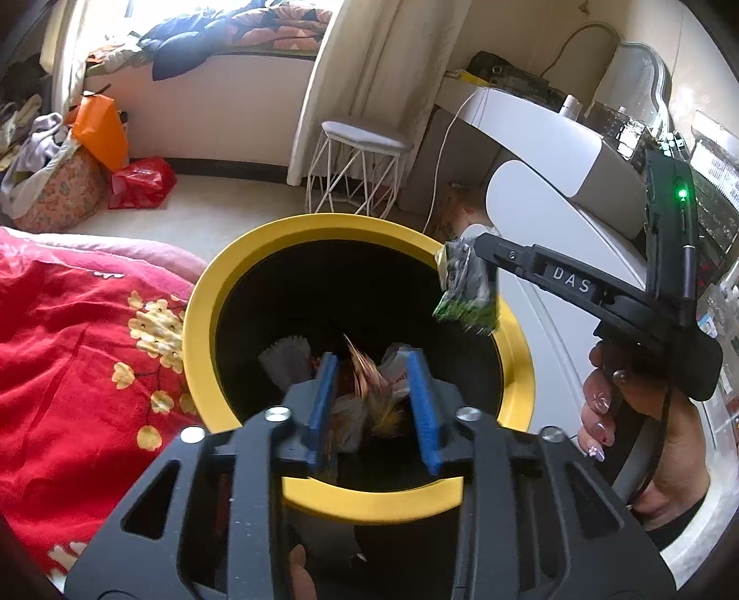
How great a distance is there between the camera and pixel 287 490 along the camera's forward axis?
0.106 m

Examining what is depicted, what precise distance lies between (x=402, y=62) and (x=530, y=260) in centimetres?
116.7

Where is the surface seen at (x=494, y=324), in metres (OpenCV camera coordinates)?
(0.090, 0.022, 0.189)

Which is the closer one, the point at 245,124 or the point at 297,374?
the point at 297,374

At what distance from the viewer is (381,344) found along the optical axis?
0.347 meters

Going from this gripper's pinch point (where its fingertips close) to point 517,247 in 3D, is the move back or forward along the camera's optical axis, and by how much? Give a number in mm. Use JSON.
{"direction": "forward", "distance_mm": 27}

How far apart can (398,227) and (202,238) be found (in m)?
0.924

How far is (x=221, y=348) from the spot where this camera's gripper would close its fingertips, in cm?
11.3

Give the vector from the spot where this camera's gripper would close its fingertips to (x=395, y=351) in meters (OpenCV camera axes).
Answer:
(0.031, 0.033, 0.196)

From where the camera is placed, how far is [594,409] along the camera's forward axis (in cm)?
12.0

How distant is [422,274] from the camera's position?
30.0 cm

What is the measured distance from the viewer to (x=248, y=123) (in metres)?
1.056

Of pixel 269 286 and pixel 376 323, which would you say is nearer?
pixel 269 286

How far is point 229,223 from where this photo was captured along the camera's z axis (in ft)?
3.354

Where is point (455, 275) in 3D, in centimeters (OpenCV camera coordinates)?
(6.2, -1.3, 19.8)

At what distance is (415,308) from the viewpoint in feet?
1.042

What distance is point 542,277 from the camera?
0.122 meters

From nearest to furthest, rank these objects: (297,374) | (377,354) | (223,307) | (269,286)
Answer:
(223,307)
(269,286)
(297,374)
(377,354)

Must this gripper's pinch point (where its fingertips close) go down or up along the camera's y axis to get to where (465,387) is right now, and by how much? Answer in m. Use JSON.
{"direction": "down", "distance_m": 0.058}

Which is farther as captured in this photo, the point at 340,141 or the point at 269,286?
the point at 340,141

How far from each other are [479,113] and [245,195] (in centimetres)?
102.3

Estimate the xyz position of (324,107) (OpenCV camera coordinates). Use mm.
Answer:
(-168, -704, 897)

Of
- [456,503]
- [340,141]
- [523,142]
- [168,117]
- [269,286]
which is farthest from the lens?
[168,117]

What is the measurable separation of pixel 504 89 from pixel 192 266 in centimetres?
115.5

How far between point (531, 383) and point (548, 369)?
0.289m

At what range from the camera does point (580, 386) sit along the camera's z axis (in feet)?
1.098

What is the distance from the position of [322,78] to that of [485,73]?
2.180 ft
